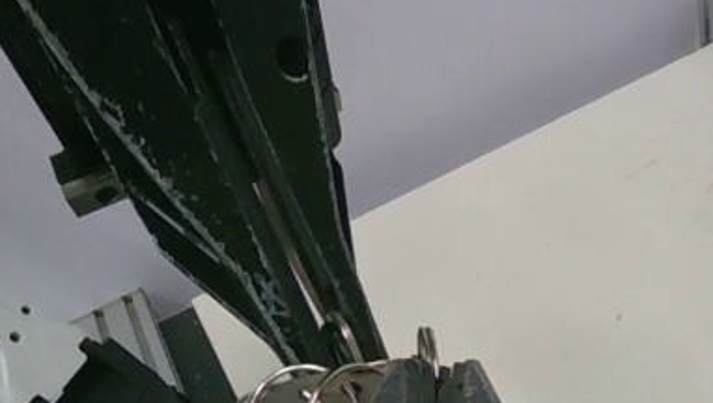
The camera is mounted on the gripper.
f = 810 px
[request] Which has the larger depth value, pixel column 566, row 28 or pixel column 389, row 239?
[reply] Pixel column 566, row 28 is the more distant one.
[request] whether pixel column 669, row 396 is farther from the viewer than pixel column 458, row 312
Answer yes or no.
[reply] no
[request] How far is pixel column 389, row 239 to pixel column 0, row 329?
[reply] Looks like 37.5cm.
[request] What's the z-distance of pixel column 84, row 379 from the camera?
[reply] Around 49.1cm.
